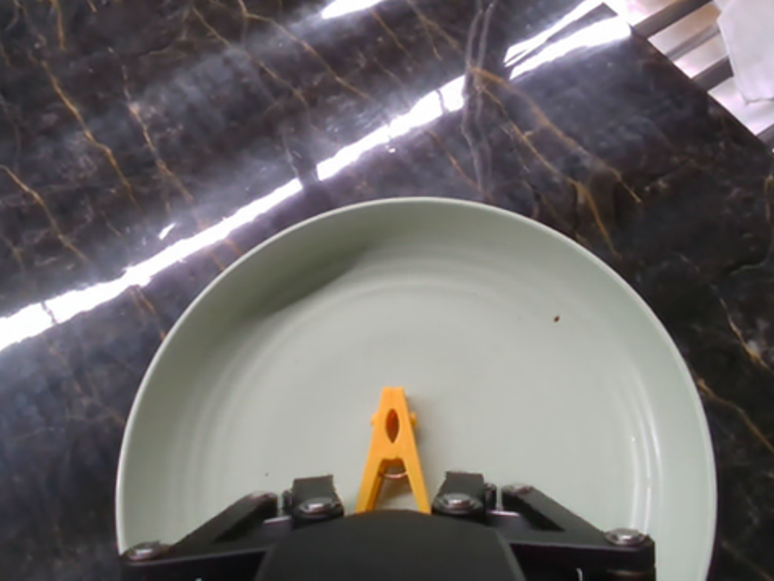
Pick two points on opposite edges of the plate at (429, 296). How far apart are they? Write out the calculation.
Real size ≈ 19.1 cm
Edges: (150, 365), (697, 397)
Size in the image = √((697 - 150)² + (397 - 365)²) = 548 px
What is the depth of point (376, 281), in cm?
29.6
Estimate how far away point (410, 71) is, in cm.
35.1
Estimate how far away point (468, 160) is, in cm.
32.6
